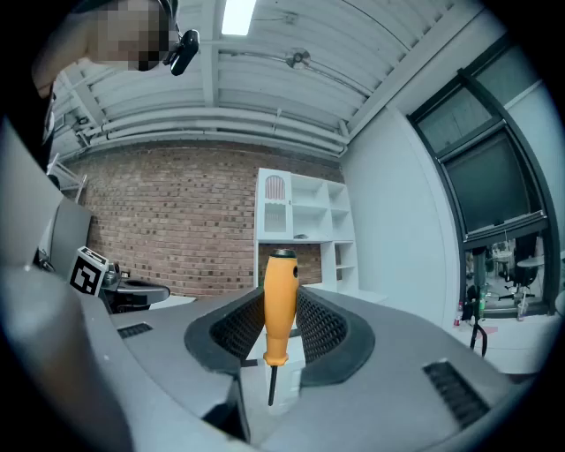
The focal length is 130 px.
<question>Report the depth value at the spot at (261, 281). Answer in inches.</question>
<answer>About 48.3 in from the camera.</answer>
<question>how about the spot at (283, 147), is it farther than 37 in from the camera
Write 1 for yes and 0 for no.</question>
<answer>1</answer>
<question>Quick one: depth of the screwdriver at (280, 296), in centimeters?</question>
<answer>About 9.6 cm from the camera.</answer>
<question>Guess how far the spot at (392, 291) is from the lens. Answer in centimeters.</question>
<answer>Maybe 101.4 cm.</answer>
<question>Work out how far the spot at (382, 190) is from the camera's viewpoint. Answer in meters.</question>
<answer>Roughly 1.255 m.</answer>
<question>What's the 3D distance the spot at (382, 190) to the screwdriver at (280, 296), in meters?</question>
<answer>It comes to 1.666 m.</answer>
